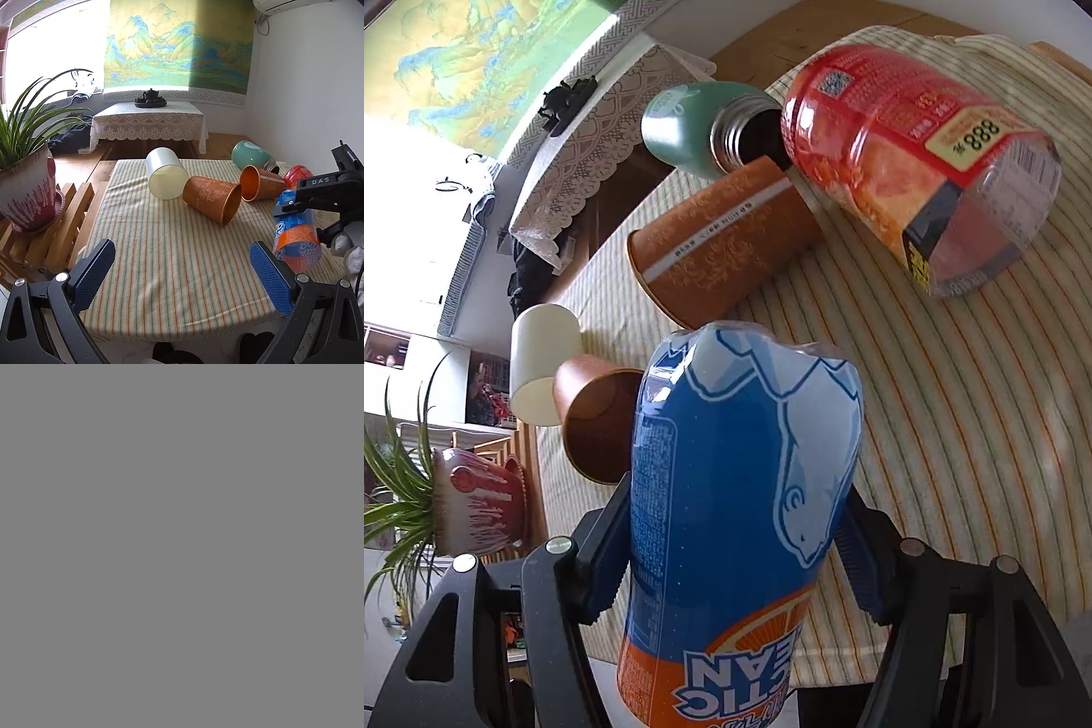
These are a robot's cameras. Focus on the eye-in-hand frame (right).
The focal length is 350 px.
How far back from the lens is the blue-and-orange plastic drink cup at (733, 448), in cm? It's 6.8 centimetres away.
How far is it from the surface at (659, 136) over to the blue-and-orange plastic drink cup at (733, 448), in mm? I'd say 231 millimetres.
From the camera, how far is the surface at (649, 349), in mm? The surface at (649, 349) sits about 248 millimetres away.
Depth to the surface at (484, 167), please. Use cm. 121.6 centimetres from the camera.
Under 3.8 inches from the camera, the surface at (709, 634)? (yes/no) yes
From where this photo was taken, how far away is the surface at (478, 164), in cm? The depth is 149.8 centimetres.
